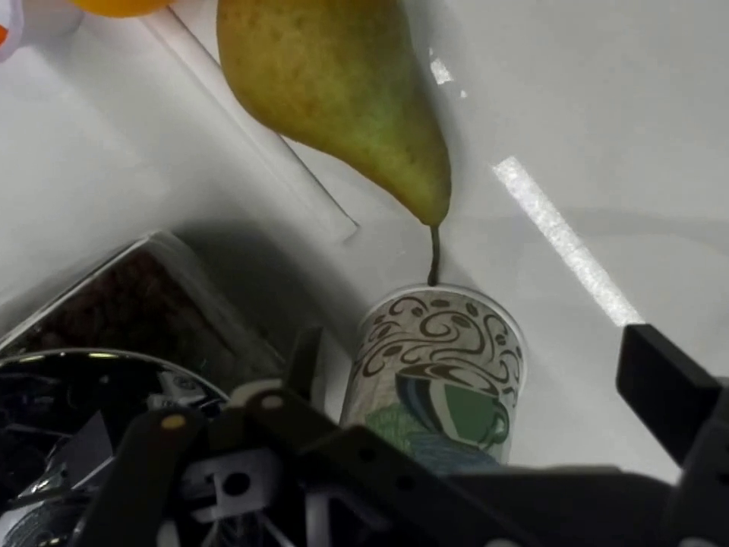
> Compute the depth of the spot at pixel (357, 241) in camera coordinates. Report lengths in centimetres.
roughly 26.3cm
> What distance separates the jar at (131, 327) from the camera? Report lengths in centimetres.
roughly 19.2cm
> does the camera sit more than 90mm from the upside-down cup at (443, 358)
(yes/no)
yes
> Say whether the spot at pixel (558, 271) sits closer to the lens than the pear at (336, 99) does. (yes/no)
no
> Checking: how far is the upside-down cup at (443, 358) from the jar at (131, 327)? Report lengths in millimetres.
roughly 116mm
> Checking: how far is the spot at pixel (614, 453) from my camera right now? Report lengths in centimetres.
roughly 28.3cm
